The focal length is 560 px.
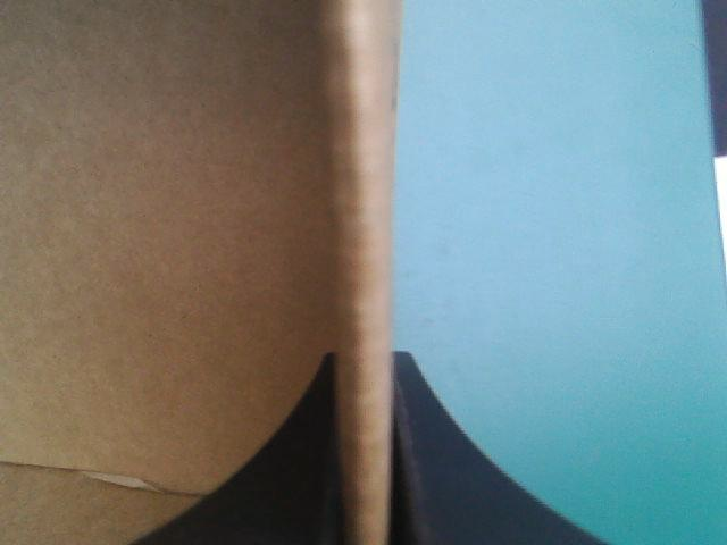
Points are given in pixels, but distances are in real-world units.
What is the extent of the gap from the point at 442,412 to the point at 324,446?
0.021 m

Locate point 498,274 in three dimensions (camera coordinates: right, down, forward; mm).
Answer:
(75, 15, 308)

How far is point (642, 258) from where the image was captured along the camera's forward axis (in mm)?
312

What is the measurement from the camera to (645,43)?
0.319 m

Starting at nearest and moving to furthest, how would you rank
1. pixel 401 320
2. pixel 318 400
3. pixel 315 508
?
pixel 315 508 < pixel 318 400 < pixel 401 320

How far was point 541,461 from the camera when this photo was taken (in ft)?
0.980

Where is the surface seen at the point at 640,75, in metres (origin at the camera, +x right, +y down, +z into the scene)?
(0.156, -0.096, 0.318)

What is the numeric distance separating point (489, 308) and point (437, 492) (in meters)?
0.244

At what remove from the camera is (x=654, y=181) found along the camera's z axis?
0.315 m

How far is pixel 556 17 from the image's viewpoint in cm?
32.3

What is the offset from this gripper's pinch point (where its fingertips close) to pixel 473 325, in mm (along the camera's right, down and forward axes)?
(59, 11, 184)

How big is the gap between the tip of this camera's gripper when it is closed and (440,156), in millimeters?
208

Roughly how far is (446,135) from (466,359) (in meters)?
0.123

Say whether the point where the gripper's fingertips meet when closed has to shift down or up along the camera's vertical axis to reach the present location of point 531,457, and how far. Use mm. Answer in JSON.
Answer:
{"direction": "down", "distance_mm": 79}

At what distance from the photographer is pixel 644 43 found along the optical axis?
1.047ft

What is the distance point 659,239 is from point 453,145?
0.411ft

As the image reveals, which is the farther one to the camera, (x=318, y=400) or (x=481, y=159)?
(x=481, y=159)

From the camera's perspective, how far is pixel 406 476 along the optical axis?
75mm

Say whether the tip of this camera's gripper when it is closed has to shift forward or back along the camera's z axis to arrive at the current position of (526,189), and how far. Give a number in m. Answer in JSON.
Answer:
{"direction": "forward", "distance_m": 0.192}

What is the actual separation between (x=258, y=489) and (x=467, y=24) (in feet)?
0.981

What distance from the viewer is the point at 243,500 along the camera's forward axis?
68 millimetres

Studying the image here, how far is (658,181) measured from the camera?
31.5 cm

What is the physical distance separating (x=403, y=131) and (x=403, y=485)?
0.803 ft

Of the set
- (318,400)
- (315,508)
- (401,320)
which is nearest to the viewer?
(315,508)

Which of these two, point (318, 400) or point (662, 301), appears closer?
point (318, 400)

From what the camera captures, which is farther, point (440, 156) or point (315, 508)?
point (440, 156)

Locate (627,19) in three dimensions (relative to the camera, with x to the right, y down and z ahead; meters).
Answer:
(0.150, -0.127, 0.319)
